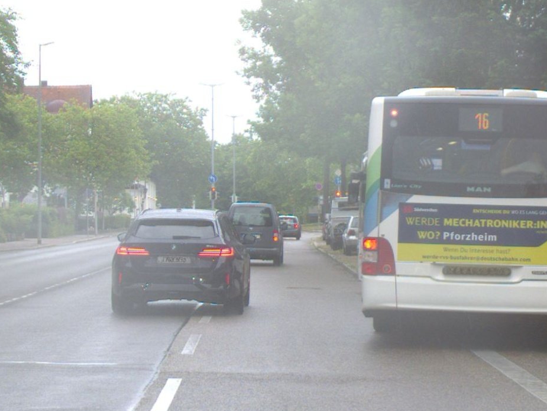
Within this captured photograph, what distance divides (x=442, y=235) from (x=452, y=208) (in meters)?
0.31

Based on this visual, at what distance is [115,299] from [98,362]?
850cm

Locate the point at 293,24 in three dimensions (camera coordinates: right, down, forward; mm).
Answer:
(607, -5642, 63772)

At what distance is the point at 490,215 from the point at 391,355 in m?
2.02

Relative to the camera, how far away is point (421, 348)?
22026mm

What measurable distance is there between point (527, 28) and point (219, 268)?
19.7 m

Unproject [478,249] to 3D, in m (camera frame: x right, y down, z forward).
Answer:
(2.21, 0.46, 22.00)

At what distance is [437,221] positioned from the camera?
72.4 ft

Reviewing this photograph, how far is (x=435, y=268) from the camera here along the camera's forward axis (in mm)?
22028

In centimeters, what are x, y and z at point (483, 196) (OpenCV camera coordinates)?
(227, -10, 2198)

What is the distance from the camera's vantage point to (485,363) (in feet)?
66.5

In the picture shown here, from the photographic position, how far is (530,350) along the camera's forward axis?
22.0 meters

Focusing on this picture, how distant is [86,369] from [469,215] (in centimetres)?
527

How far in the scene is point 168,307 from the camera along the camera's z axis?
28.0m

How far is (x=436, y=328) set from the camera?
72.5 ft

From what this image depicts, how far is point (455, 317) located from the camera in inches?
879

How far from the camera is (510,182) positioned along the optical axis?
22003 millimetres
